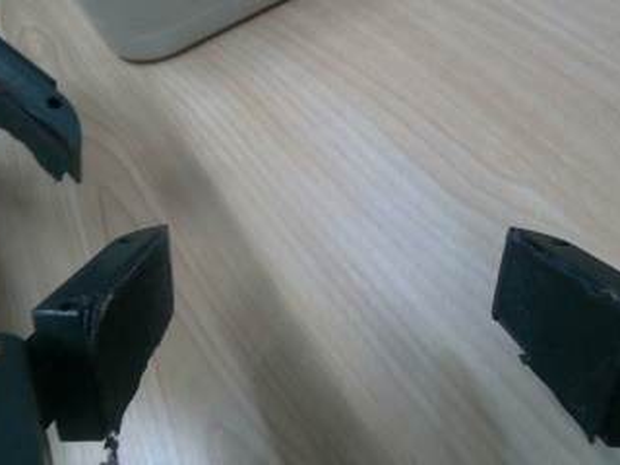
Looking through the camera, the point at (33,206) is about 17.2 centimeters away.
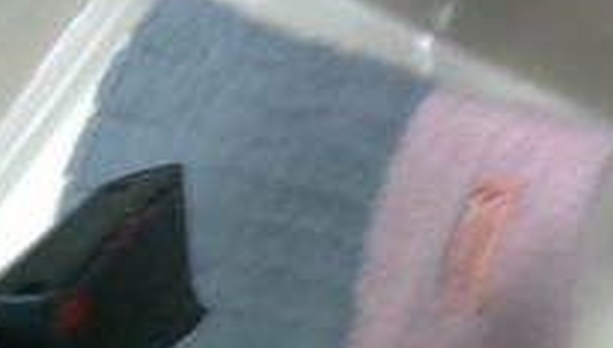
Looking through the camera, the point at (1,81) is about 24.0 centimeters away.
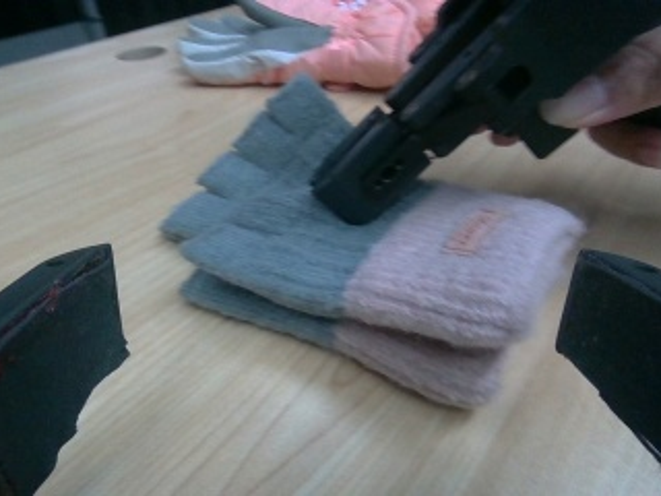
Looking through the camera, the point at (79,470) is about 12.3 centimeters away.
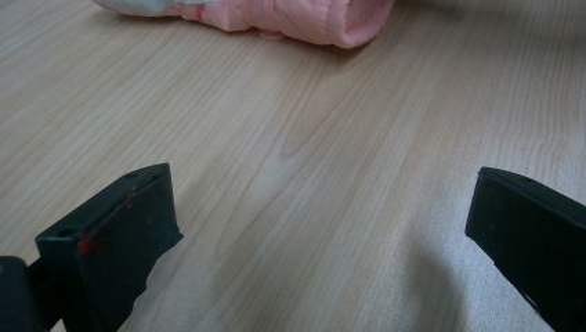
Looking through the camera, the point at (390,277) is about 10.4 centimeters away.
